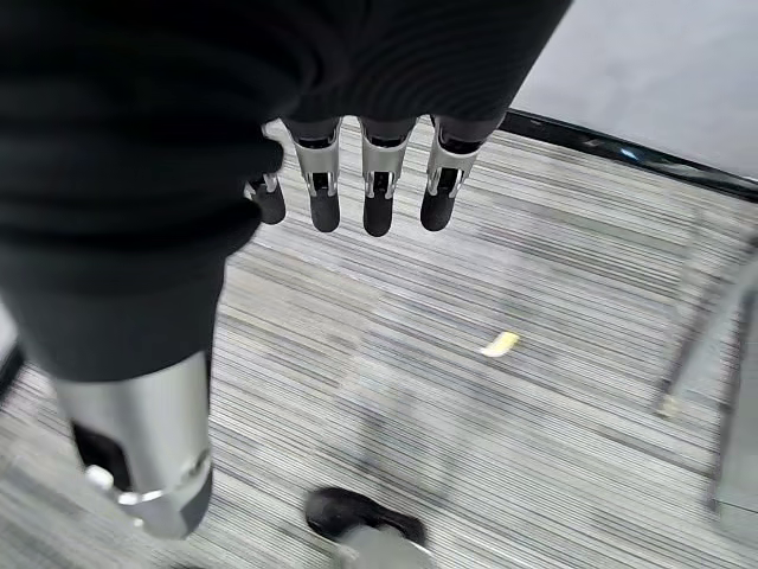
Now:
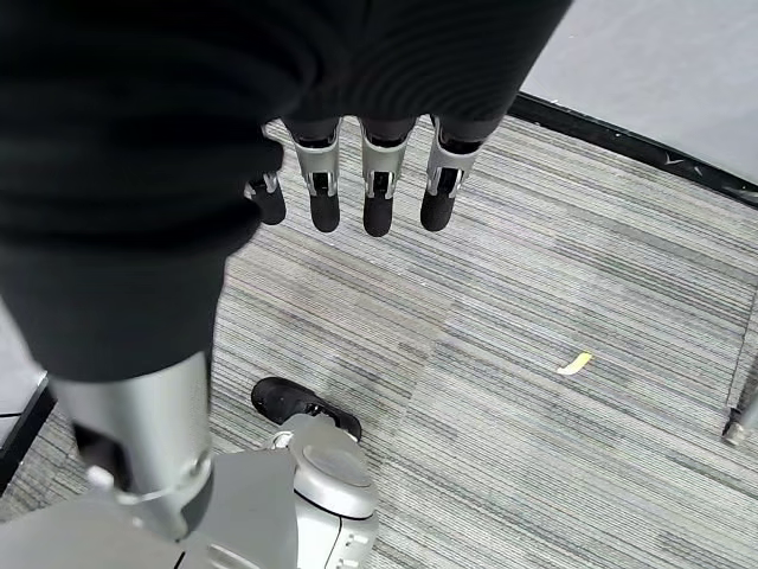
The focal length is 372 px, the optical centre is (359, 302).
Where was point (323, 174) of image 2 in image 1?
on the gripper
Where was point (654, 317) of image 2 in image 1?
[580, 294]
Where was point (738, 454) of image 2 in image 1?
[671, 426]
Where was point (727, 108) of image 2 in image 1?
[632, 81]
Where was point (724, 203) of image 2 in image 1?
[650, 178]
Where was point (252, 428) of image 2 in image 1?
hidden
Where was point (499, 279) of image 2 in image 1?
[426, 267]
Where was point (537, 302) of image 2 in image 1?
[463, 288]
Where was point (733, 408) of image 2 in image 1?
[664, 379]
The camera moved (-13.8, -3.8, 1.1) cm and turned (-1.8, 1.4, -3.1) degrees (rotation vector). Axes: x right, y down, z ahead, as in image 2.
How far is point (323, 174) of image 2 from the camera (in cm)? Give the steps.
In image 1: it moves with the camera, so can't triangulate
Estimated depth: about 15.9 cm
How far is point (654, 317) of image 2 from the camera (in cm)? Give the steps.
In image 1: (580, 294)
Lens distortion: small
Corrected for the turn = (580, 294) rotated by (1.8, -1.4, 3.1) degrees = (568, 294)
Shift in x = 568 - 654 = -86 px
Pixels from centre = 568 - 359 = 209 px
Depth = (focal length * move right - pixels from centre * move ahead) / shift = (372 * (-13.8) - 209 * 1.1) / (-86) = (-5133.6 - 229.9) / (-86) = -5363.5 / (-86) = 62.4 cm
